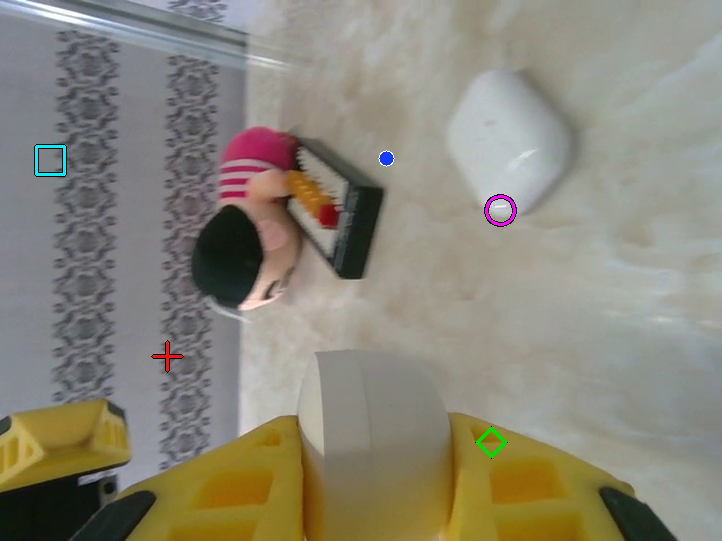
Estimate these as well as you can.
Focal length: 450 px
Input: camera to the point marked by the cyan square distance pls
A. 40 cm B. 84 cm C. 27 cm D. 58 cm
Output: D
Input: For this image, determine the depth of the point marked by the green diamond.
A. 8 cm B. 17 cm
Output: A
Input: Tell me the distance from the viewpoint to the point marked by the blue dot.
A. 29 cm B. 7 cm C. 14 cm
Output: A
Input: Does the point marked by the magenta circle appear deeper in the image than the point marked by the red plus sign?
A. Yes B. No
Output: B
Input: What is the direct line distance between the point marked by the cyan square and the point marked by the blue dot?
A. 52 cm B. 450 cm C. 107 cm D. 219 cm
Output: A
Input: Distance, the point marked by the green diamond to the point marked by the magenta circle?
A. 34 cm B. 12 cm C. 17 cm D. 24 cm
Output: B
